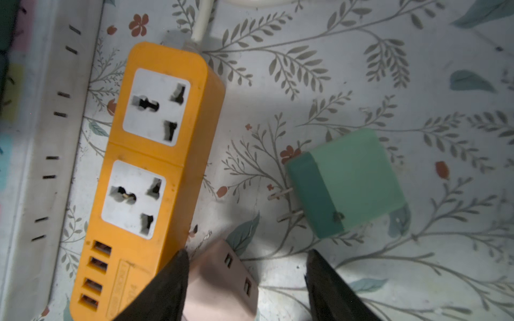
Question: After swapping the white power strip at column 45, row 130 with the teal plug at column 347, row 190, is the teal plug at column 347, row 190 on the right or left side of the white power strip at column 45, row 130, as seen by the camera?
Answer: Left

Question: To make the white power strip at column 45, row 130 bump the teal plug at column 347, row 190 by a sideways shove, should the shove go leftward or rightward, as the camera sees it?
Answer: Rightward

